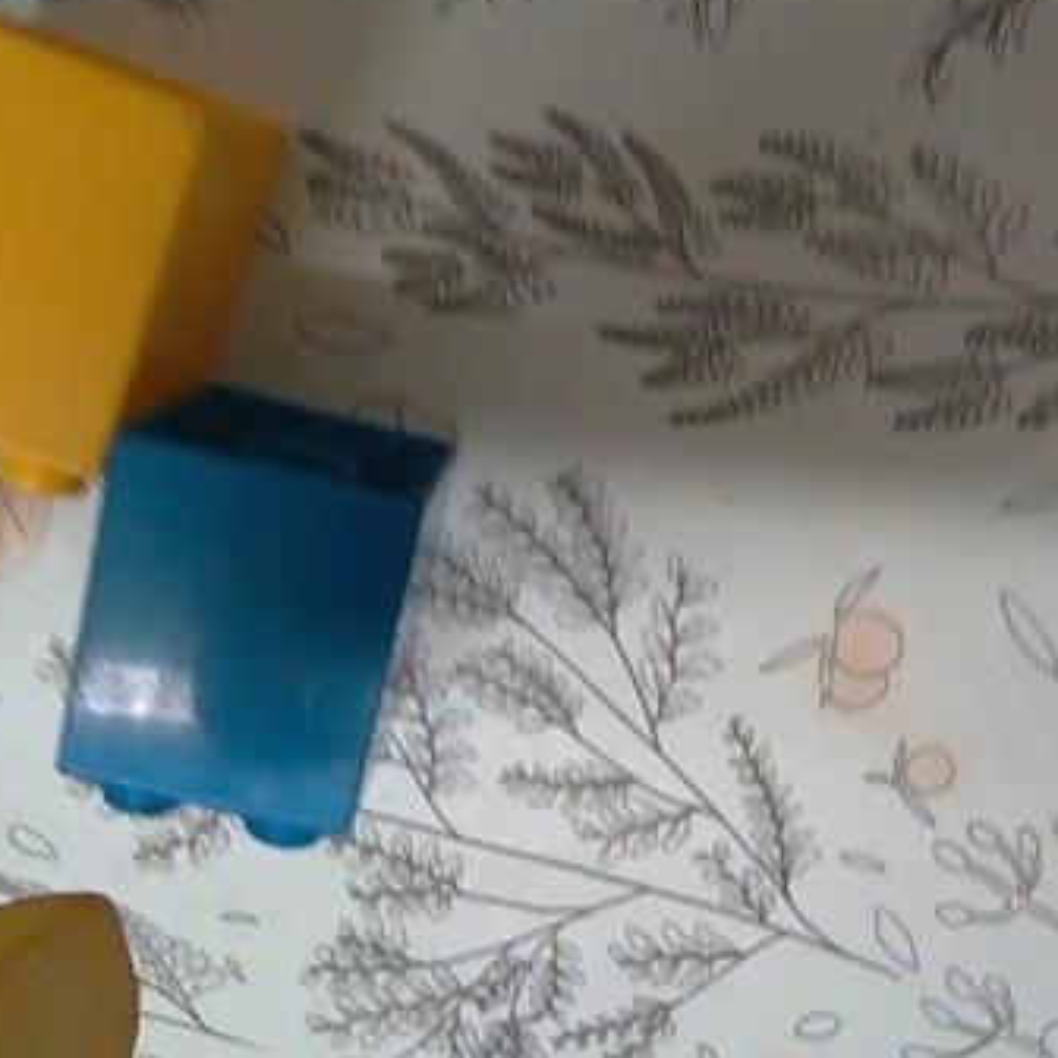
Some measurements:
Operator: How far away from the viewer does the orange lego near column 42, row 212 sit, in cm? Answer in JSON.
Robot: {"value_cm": 11.5}
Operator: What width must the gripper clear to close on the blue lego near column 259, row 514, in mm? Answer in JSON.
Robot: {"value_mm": 31}
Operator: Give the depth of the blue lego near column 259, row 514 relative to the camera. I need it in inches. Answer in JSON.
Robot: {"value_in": 4.8}
